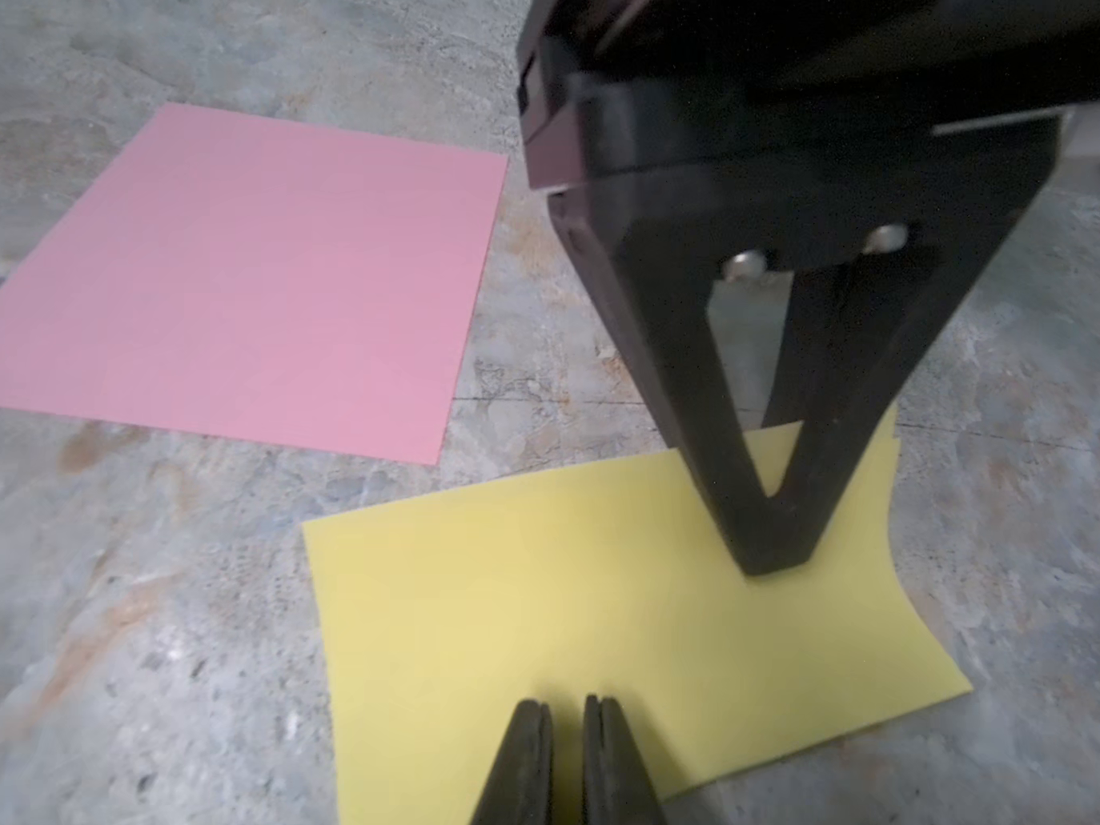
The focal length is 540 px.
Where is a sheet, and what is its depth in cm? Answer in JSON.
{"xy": [522, 610], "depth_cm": 10.7}
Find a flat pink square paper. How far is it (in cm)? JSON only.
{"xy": [242, 276], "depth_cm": 15.2}
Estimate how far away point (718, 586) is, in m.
0.113
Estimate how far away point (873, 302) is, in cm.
8.7
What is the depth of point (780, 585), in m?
0.115
